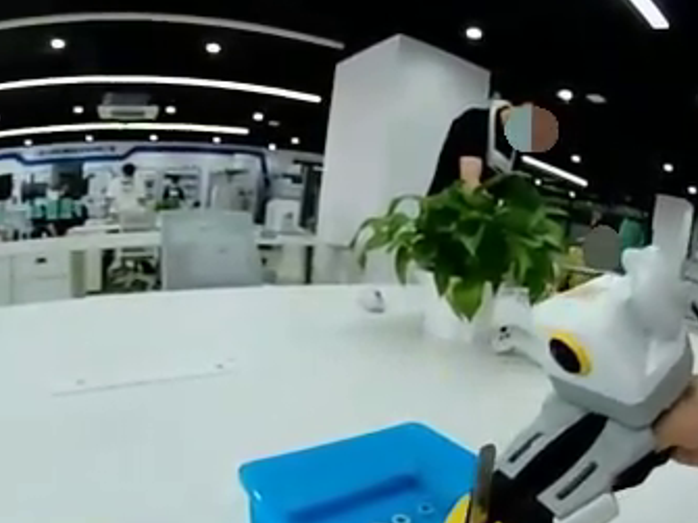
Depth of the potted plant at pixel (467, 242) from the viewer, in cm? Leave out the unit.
69.5
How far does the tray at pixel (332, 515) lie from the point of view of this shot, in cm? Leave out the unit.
28.8
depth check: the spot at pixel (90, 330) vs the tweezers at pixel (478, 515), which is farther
spot at pixel (90, 330)
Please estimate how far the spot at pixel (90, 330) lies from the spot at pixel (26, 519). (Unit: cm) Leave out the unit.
53.2
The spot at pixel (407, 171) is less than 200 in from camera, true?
Yes
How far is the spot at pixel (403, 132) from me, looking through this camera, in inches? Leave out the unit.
125.5
